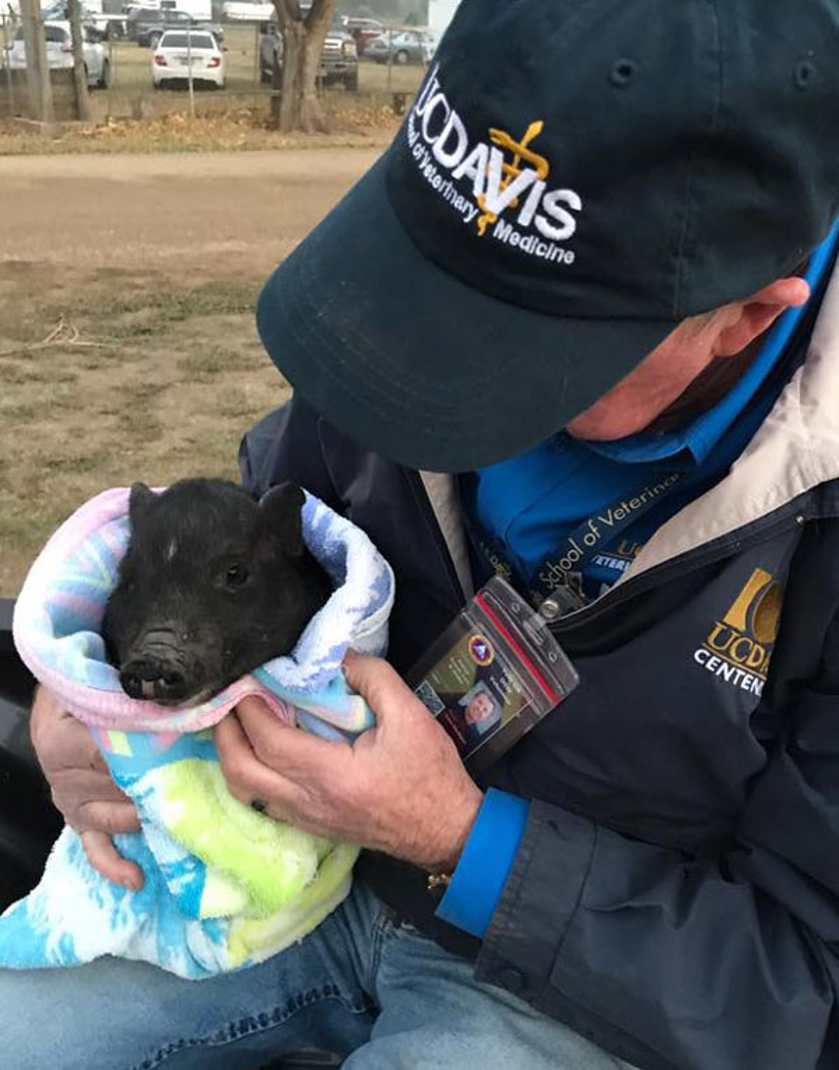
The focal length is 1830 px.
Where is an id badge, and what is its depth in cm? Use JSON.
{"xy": [492, 674], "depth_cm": 108.7}
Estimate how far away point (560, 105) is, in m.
0.856
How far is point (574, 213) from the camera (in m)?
0.871
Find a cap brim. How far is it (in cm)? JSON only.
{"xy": [431, 346], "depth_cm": 92.7}
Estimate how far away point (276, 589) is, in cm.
110.3
